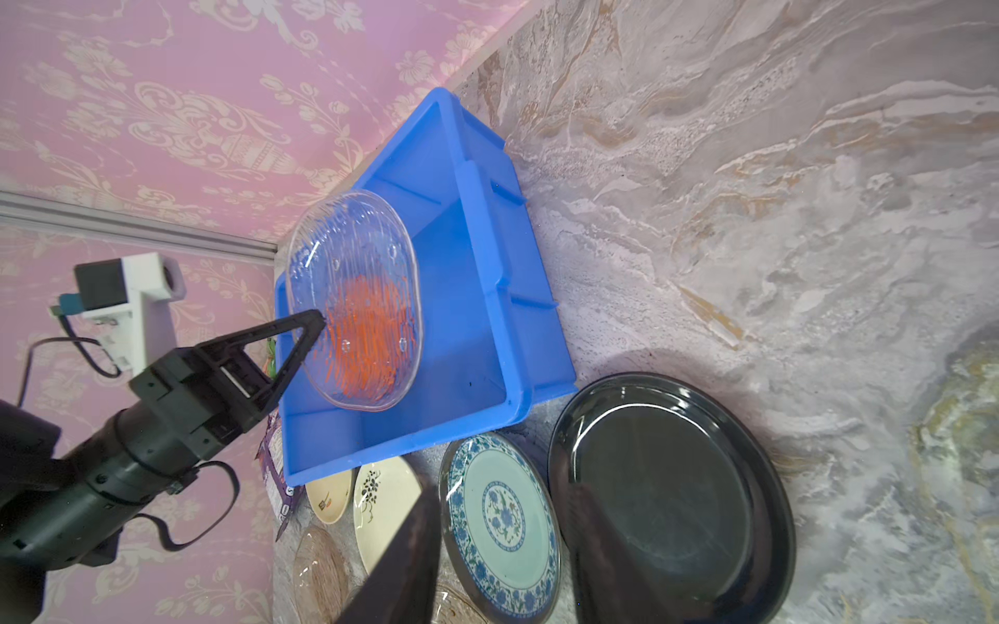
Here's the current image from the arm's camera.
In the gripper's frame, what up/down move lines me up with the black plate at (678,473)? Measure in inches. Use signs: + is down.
4.3
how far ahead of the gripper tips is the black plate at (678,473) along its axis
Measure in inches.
3.8
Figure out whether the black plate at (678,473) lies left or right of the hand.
right
